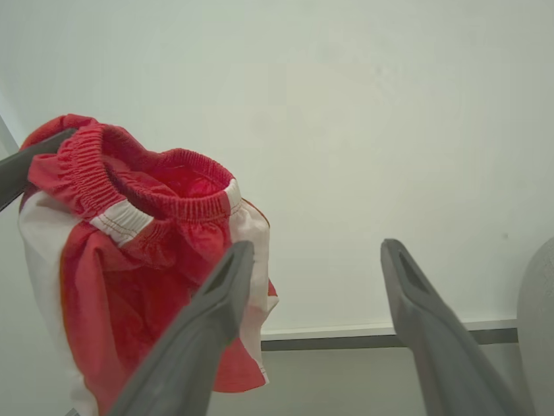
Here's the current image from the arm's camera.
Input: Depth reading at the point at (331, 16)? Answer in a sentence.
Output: The distance from the camera to the point at (331, 16) is 51.6 cm.
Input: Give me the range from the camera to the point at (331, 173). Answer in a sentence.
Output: The point at (331, 173) has a depth from the camera of 60.2 cm.
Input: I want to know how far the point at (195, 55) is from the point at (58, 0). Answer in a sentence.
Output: The estimated distance from the point at (58, 0) to the point at (195, 55) is 31.4 cm.
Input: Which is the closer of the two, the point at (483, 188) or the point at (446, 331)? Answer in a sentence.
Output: Measured from the camera, the closer of the point at (483, 188) and the point at (446, 331) is the point at (446, 331).
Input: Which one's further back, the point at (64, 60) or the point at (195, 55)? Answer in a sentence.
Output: Out of the point at (64, 60) and the point at (195, 55), the one further from the camera is the point at (64, 60).
